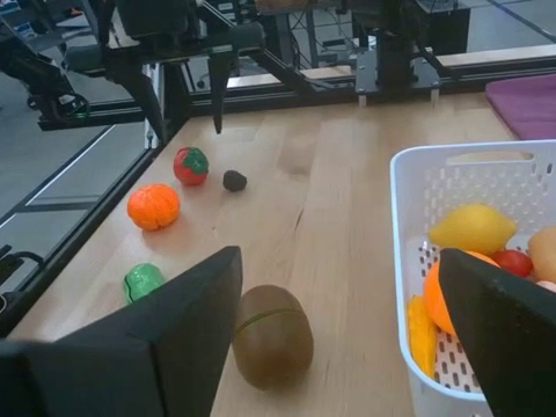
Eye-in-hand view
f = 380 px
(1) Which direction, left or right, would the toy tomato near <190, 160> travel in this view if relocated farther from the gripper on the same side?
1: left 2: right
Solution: 1
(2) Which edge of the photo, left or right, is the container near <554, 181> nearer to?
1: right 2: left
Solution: 1
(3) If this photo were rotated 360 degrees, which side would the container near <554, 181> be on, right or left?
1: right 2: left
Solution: 1
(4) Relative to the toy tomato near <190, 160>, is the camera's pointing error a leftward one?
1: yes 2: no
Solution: 2
